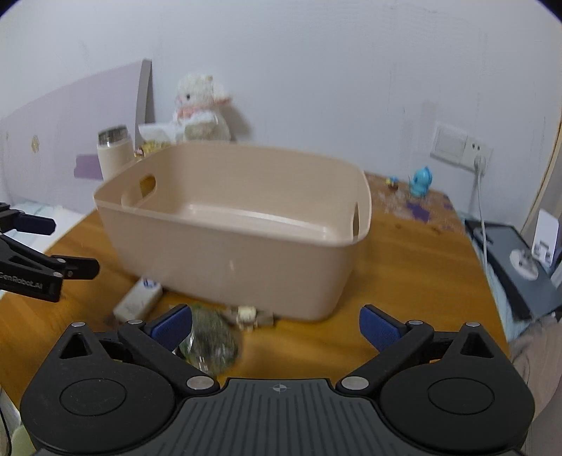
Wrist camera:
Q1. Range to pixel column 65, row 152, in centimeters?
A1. About 72.8cm from the camera.

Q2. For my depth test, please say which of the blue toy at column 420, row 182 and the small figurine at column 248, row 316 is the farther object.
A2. The more distant is the blue toy.

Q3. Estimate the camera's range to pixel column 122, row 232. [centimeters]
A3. 23.6cm, roughly.

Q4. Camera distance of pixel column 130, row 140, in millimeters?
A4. 360mm, roughly.

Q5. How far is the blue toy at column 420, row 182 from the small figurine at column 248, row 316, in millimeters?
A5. 494mm

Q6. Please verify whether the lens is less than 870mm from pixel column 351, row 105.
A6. Yes

